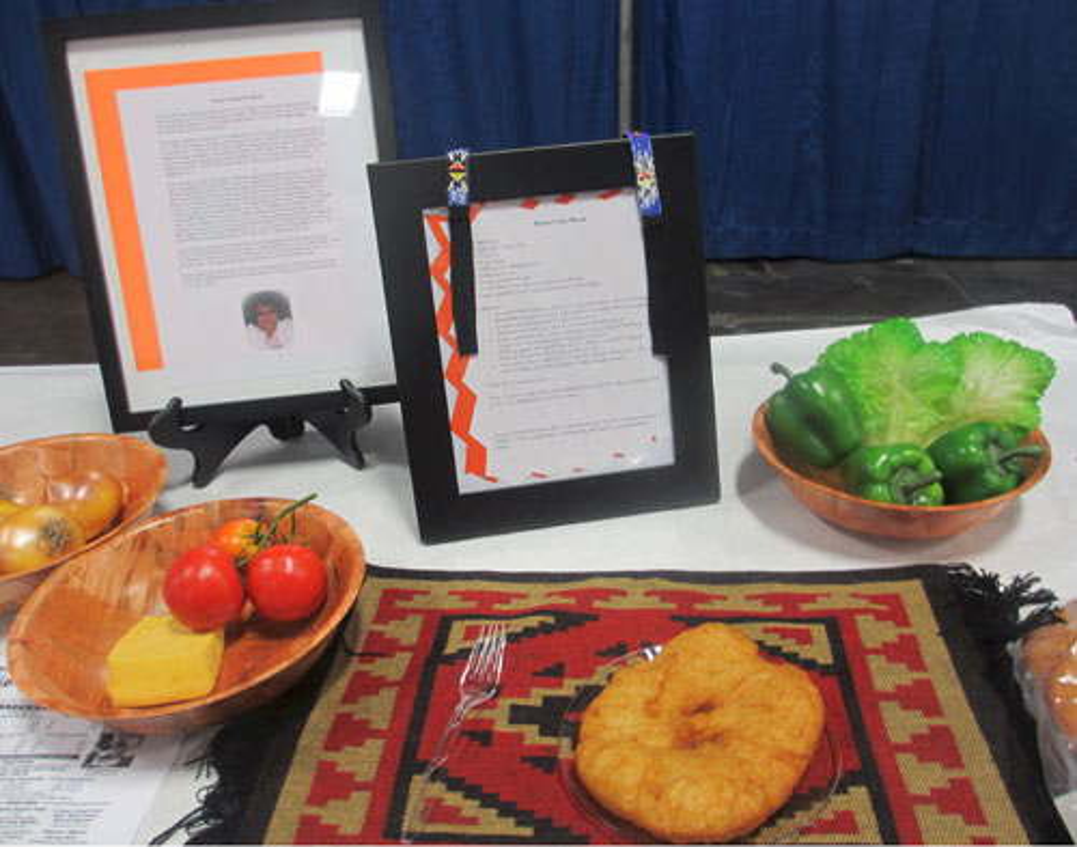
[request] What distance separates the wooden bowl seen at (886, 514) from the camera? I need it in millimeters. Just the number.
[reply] 1075
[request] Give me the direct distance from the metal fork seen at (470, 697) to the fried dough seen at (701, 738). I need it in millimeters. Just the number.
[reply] 174
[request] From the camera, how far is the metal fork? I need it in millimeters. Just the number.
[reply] 986
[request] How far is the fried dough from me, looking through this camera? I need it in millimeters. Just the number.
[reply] 911
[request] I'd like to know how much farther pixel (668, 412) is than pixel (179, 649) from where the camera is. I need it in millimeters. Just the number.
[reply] 224
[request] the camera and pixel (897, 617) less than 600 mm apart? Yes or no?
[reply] no
